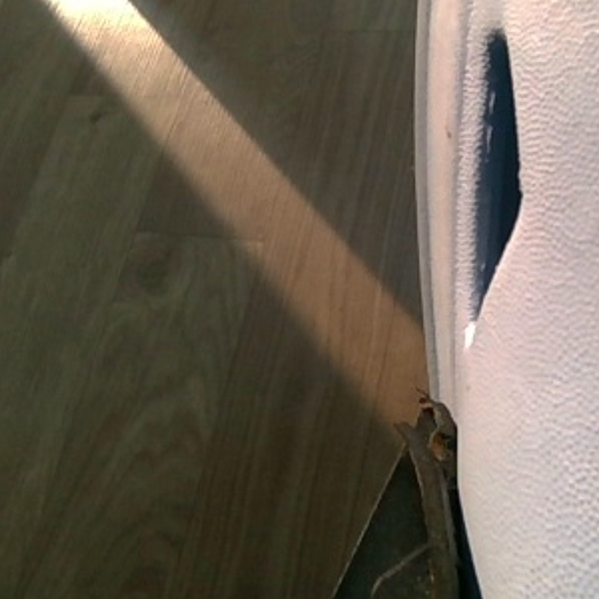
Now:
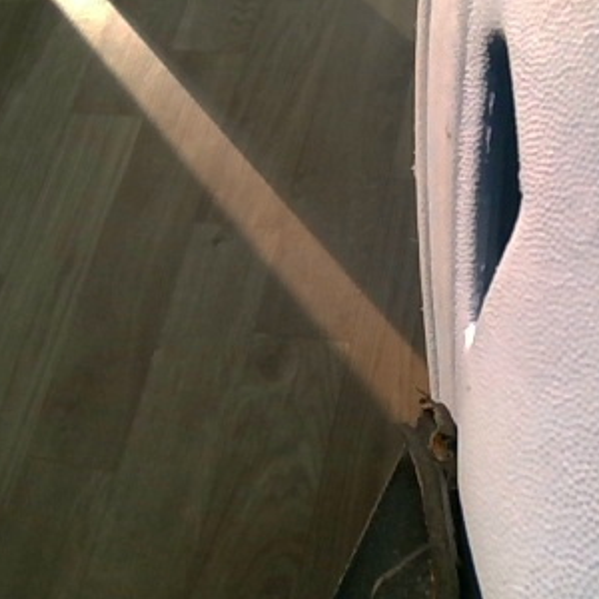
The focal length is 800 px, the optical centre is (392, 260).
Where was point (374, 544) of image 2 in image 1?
on the gripper
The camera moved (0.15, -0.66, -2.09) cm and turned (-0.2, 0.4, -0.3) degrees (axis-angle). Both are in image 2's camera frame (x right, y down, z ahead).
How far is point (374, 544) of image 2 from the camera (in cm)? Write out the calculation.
Match in image 1: it moves with the camera, so can't triangulate
Estimated depth ≈ 7.2 cm
